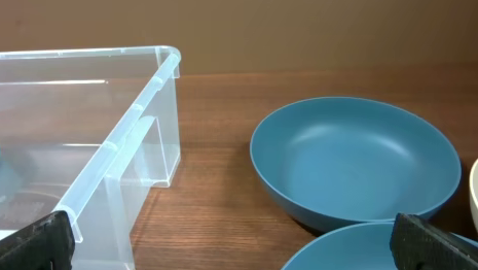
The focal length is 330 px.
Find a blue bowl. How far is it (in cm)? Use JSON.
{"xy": [357, 163], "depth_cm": 38.2}
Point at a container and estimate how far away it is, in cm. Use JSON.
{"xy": [80, 103], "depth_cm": 41.5}
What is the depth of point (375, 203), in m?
0.331
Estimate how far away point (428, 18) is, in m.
0.560
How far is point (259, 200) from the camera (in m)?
0.345
